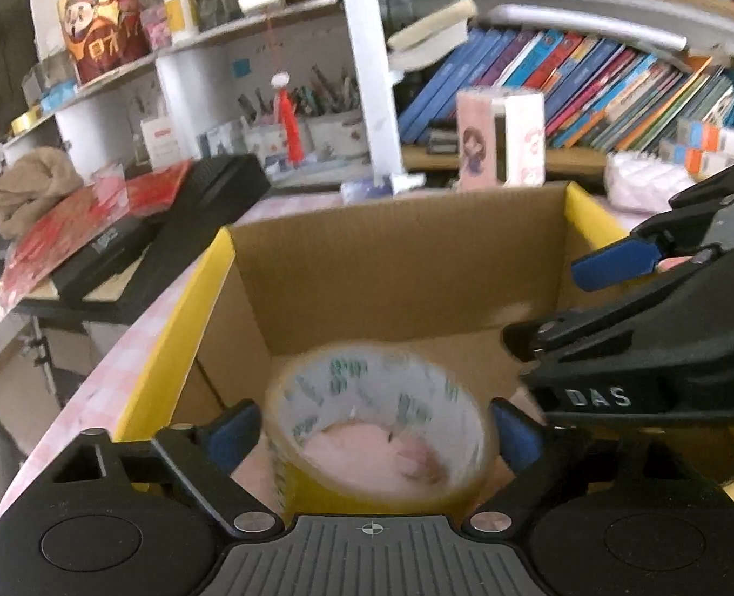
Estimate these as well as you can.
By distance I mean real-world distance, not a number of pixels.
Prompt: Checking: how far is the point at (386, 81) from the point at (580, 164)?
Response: 29.4cm

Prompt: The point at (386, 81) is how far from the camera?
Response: 48.4cm

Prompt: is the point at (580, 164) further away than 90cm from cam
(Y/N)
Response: N

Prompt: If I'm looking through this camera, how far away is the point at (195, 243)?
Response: 51.4cm

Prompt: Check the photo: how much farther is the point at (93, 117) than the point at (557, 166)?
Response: 29.6cm

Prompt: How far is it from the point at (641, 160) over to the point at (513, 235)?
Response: 34.9cm

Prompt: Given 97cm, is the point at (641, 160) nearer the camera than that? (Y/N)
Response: Y

